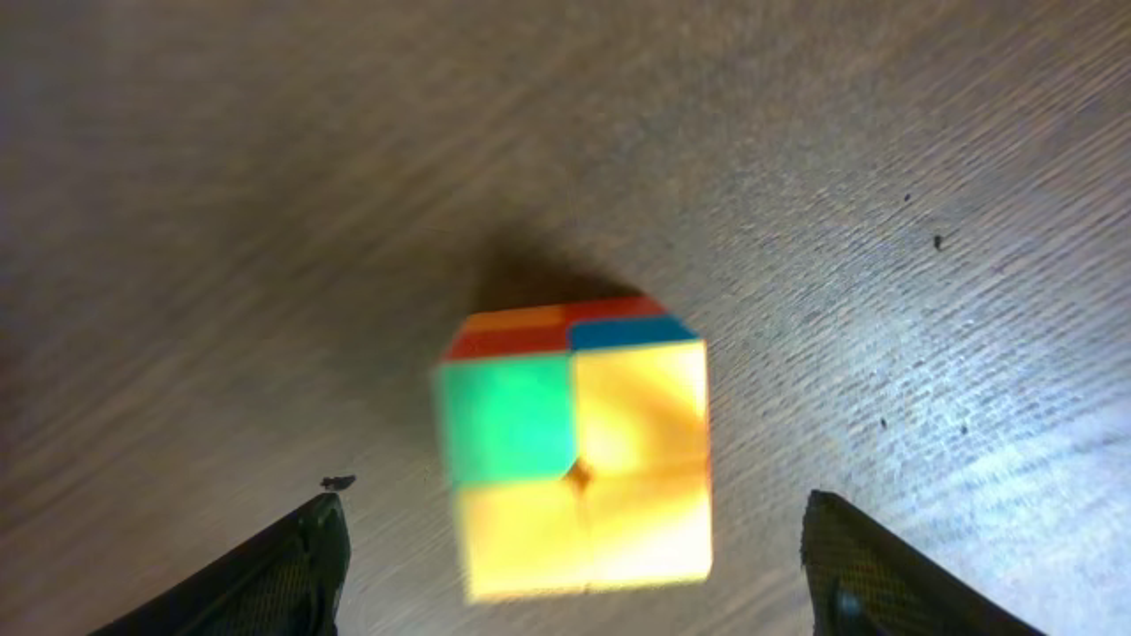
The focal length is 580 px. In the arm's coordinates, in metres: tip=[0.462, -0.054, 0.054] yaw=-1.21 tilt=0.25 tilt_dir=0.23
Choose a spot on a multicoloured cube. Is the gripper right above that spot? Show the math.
Multicoloured cube: at (571, 382)
Where the gripper would land: (557, 488)
Offset right in the image ~ 0.002 m
Offset up in the image ~ 0.020 m
Image right, in the arm's axes = (cos(yaw), sin(yaw)) = (cos(-1.21), sin(-1.21)) = (0.353, -0.936)
Image up, in the arm's axes = (-sin(yaw), cos(yaw)) = (0.936, 0.353)
Move = offset right * image right + offset up * image up = 0.002 * (0.353, -0.936) + 0.020 * (0.936, 0.353) = (0.019, 0.005) m
Target = tip + move = (0.462, -0.054) + (0.019, 0.005) = (0.481, -0.049) m
Length of the move = sqrt(0.019**2 + 0.005**2) = 0.01965 m
Lined up (within 0.02 m)? 0.01965 < 0.02, so yes
